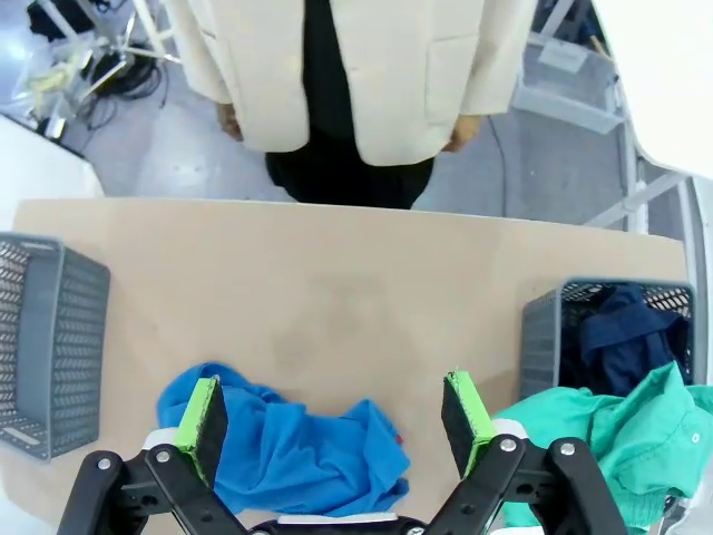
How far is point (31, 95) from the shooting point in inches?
58.57

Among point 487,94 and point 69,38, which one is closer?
point 487,94

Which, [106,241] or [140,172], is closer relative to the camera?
[106,241]

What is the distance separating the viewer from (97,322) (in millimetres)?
496

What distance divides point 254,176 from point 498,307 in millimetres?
1235

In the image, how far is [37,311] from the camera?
521 millimetres

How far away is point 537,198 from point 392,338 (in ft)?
3.992

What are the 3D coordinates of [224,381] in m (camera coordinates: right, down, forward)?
(-0.169, 0.145, 0.487)

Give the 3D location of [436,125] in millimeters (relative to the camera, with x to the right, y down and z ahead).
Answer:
(124, -222, 595)

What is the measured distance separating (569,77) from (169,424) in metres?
1.942

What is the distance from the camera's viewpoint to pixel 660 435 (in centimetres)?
27.4

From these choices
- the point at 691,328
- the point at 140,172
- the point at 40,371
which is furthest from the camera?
the point at 140,172

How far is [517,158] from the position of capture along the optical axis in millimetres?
1499

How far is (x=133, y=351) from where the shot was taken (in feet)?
1.675

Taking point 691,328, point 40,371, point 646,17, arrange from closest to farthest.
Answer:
point 691,328 < point 40,371 < point 646,17

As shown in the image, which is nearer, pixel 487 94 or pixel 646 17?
pixel 487 94

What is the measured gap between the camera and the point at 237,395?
45.1cm

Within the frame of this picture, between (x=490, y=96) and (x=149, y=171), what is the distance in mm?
1470

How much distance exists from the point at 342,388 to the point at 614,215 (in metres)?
1.042

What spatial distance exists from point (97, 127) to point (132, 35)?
0.558m

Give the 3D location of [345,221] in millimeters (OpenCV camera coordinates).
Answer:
(-14, -63, 536)

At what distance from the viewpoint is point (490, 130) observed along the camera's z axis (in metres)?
1.526

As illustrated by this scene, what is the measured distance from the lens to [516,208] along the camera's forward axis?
1.450 meters
